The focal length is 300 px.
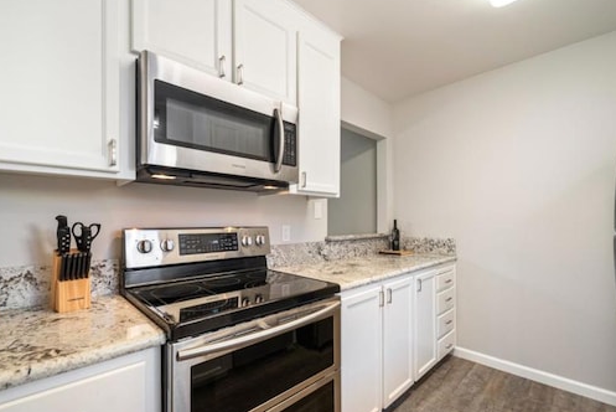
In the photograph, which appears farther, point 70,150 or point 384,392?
point 384,392

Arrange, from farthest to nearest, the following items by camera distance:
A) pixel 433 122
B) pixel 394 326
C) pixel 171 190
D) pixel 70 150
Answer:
pixel 433 122 → pixel 394 326 → pixel 171 190 → pixel 70 150

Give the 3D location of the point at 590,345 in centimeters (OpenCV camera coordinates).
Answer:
(198, 98, 206)

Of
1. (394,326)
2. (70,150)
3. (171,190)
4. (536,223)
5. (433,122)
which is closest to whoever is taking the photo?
(70,150)

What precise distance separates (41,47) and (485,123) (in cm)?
291

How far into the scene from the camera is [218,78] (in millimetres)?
1379

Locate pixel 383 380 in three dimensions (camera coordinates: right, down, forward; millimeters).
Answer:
(462, 1071, 1777)

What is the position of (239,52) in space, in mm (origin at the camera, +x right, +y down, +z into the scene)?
(-338, -752, 1493)

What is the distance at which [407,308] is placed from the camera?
201 cm

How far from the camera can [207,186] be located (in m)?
1.63

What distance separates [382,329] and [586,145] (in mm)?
1946

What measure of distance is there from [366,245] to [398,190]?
2.43ft

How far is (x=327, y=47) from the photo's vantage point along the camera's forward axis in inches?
78.9

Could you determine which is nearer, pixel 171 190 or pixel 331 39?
pixel 171 190

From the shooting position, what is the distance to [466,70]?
258 cm

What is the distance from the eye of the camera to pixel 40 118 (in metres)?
0.99

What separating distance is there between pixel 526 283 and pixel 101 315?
9.20 feet

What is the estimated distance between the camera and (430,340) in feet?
7.51

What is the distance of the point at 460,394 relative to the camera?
6.85 ft

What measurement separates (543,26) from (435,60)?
0.67 m

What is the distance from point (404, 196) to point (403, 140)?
0.58 meters

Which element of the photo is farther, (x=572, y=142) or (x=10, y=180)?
(x=572, y=142)

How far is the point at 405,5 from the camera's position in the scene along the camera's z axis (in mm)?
1816
